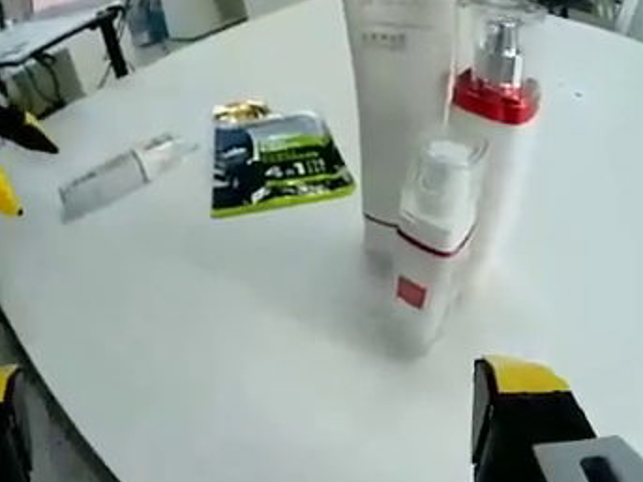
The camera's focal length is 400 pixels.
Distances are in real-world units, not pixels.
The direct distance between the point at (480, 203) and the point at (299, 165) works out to 19.9 centimeters.
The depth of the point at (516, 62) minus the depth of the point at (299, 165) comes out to -20.5 centimeters.
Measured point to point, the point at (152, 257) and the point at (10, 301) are 13.1 centimeters apart.
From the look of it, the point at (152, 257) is 28.0 centimeters from the camera.
